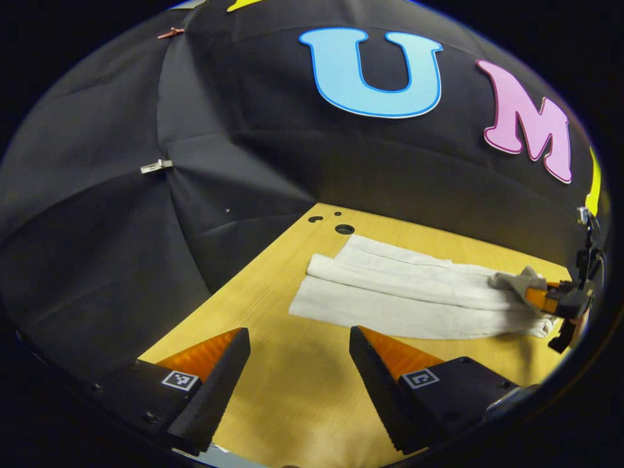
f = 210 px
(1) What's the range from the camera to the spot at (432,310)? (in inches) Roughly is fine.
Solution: Around 12 inches.
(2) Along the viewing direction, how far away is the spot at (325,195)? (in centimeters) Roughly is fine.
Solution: About 65 centimeters from the camera.
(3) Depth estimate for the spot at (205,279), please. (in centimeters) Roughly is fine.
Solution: Close to 71 centimeters.
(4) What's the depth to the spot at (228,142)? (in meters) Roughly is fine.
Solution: Roughly 0.55 meters.
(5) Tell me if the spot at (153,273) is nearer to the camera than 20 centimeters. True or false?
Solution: false
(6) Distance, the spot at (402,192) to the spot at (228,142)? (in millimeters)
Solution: I'd say 542 millimeters.
